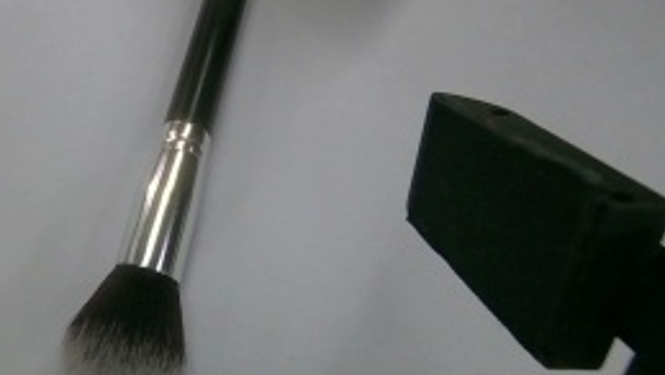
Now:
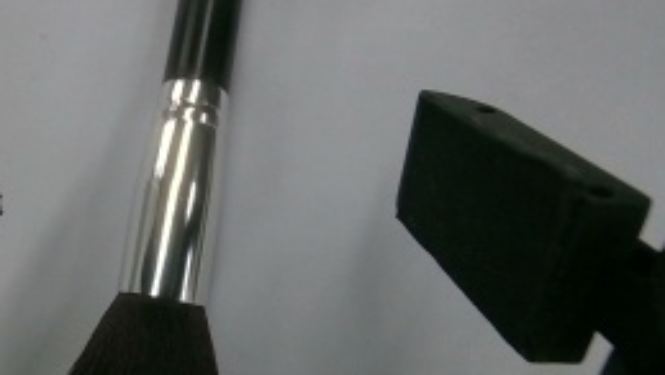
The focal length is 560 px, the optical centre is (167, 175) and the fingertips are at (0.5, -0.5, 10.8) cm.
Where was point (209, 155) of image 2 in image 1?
[193, 176]
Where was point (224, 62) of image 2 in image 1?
[211, 112]
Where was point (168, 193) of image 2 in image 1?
[160, 199]
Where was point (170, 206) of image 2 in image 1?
[162, 206]
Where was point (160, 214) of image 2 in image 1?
[153, 211]
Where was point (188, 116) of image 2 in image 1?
[180, 147]
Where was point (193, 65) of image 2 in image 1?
[188, 111]
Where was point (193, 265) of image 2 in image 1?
[173, 253]
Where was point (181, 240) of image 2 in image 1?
[167, 232]
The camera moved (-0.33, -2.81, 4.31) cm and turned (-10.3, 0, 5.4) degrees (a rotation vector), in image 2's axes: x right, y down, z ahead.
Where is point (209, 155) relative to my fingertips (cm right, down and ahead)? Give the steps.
Match in image 1: (193, 176)
Lens distortion: small
With the camera's turn undone = (193, 176) rotated by (10.3, 0, -5.4) degrees = (189, 72)
Shift in y = 72 - 155 = -83 px
Pixels from centre = 72 - 175 = -103 px
Depth = (focal length * move down - pixels from centre * move ahead) / shift = (560 * (-2.81) - (-103) * 4.31) / (-83) = (-1573.6 - (-443.93)) / (-83) = -1129.67 / (-83) = 13.6 cm
Right of the camera = (x - centre x) * depth / focal length = (209 - 167) * 13.6 / 560 = 1.0 cm
Down from the camera = (y - centre y) * depth / focal length = (155 - 175) * 13.6 / 560 = -0.5 cm
Offset = (right, down, depth) - fingertips = (1.0, -0.5, 13.6) - (0.5, -0.5, 10.8) = (0.5, 0.0, 2.8) cm
Is that point where the fingertips would close? no
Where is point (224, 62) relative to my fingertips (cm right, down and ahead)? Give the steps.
Match in image 1: (211, 112)
Lens distortion: small
With the camera's turn undone = (211, 112) rotated by (10.3, 0, -5.4) degrees = (201, 3)
Shift in y = 3 - 62 = -59 px
Pixels from centre = 3 - 175 = -172 px
Depth = (focal length * move down - pixels from centre * move ahead) / shift = (560 * (-2.81) - (-172) * 4.31) / (-59) = (-1573.6 - (-741.32)) / (-59) = -832.28 / (-59) = 14.1 cm
Right of the camera = (x - centre x) * depth / focal length = (224 - 167) * 14.1 / 560 = 1.4 cm
Down from the camera = (y - centre y) * depth / focal length = (62 - 175) * 14.1 / 560 = -2.8 cm
Offset = (right, down, depth) - fingertips = (1.4, -2.8, 14.1) - (0.5, -0.5, 10.8) = (0.9, -2.3, 3.3) cm
Is that point where the fingertips would close? no
